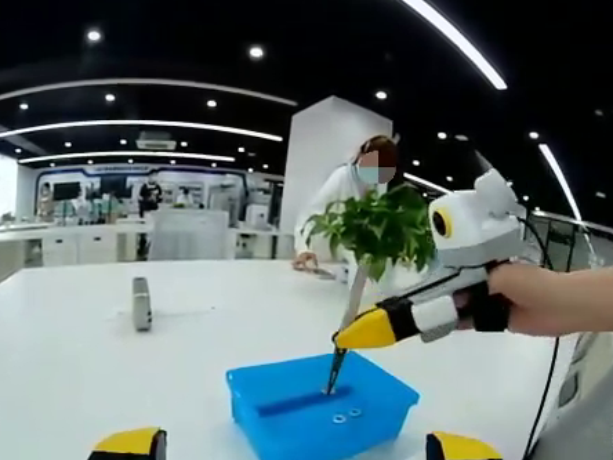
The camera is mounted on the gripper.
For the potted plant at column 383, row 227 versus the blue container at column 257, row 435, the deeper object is the potted plant.
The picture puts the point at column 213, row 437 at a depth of 21.6 cm.
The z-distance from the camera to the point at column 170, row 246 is 152.8 cm.
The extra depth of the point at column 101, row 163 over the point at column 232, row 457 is 407.6 cm.
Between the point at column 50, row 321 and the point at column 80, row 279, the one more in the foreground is the point at column 50, row 321.
